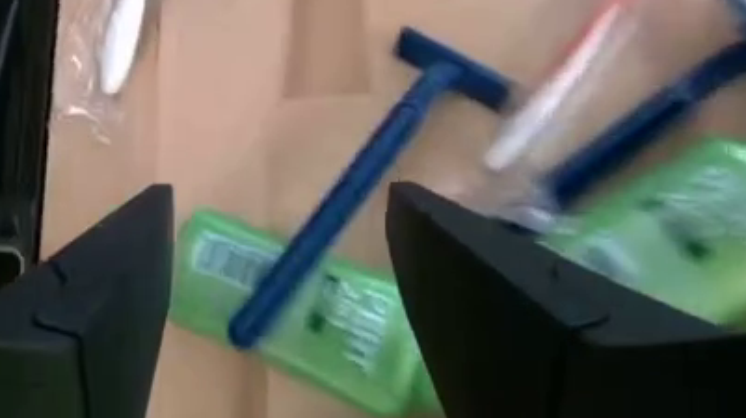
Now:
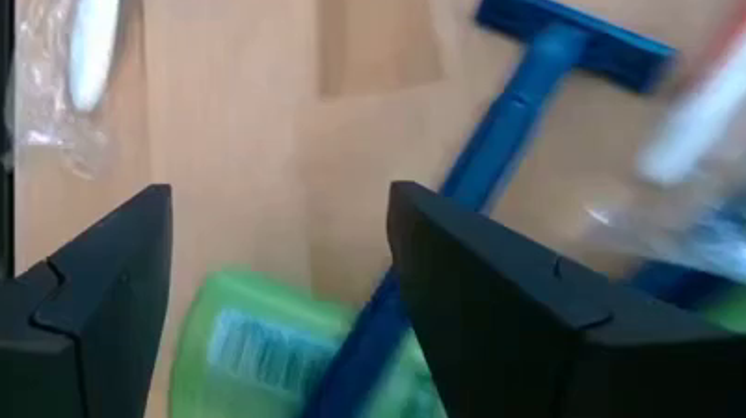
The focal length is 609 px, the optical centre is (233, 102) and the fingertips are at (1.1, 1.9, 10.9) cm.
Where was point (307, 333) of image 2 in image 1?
[258, 249]
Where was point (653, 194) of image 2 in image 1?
[491, 176]
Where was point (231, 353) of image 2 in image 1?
[205, 258]
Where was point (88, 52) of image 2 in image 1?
[117, 52]
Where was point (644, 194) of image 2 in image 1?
[486, 176]
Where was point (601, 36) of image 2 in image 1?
[472, 72]
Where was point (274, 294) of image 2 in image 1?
[240, 228]
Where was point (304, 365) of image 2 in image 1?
[254, 268]
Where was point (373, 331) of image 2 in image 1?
[302, 249]
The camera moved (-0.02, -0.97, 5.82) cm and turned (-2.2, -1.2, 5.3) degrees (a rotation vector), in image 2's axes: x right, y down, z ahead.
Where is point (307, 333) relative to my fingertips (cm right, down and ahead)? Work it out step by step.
In image 1: (258, 249)
Lens distortion: small
Without the rotation = (258, 249) rotated by (2.2, 1.2, -5.3) degrees = (283, 221)
Shift in y = 221 - 333 = -112 px
Pixels from centre = 221 - 102 = 119 px
Depth = (focal length * move down - pixels from centre * move ahead) / shift = (609 * (-0.97) - 119 * 5.82) / (-112) = (-590.73 - 692.58) / (-112) = -1283.31 / (-112) = 11.5 cm
Right of the camera = (x - centre x) * depth / focal length = (307 - 233) * 11.5 / 609 = 1.4 cm
Down from the camera = (y - centre y) * depth / focal length = (333 - 102) * 11.5 / 609 = 4.4 cm
From the fingertips = (right, down, depth) - fingertips = (1.4, 4.4, 11.5) - (1.1, 1.9, 10.9) = (0.3, 2.5, 0.6) cm
Between the fingers? no
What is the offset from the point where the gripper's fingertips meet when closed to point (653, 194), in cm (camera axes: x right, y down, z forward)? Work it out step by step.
In image 1: (491, 176)
Lens distortion: small
Without the rotation = (491, 176) rotated by (2.2, 1.2, -5.3) degrees = (510, 128)
Shift in x = 510 - 653 = -143 px
Pixels from centre = 510 - 233 = 277 px
Depth = (focal length * move right - pixels from centre * move ahead) / shift = (609 * (-0.02) - 277 * 5.82) / (-143) = (-12.18 - 1612.14) / (-143) = -1624.32 / (-143) = 11.4 cm
Right of the camera = (x - centre x) * depth / focal length = (653 - 233) * 11.4 / 609 = 7.9 cm
Down from the camera = (y - centre y) * depth / focal length = (194 - 102) * 11.4 / 609 = 1.7 cm
From the fingertips = (right, down, depth) - fingertips = (7.9, 1.7, 11.4) - (1.1, 1.9, 10.9) = (6.8, -0.2, 0.5) cm
Between the fingers? no
